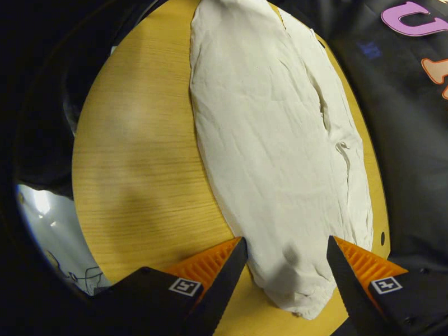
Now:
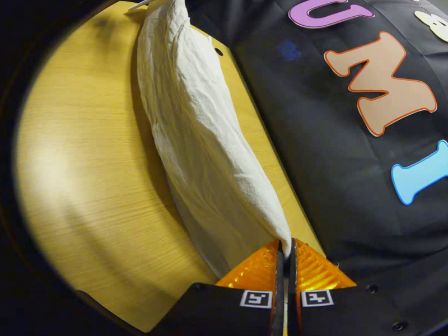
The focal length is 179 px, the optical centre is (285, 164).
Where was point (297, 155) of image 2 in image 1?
[393, 150]
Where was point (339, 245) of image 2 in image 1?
[407, 240]
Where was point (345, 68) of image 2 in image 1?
[440, 76]
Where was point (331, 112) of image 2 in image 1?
[426, 115]
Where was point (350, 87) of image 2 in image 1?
[444, 94]
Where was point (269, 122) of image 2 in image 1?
[370, 116]
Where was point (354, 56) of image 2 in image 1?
[447, 67]
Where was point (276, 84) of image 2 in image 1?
[379, 81]
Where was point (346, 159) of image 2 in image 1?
[434, 160]
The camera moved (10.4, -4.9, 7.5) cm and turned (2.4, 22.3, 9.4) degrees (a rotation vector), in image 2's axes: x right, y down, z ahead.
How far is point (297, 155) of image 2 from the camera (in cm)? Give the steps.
Same point in image 1: (393, 150)
Lens distortion: too large to triangulate
Depth by eye ~ 67.7 cm
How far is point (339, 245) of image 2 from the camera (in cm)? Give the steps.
Same point in image 1: (407, 240)
Lens distortion: too large to triangulate
Depth by eye ~ 62.8 cm
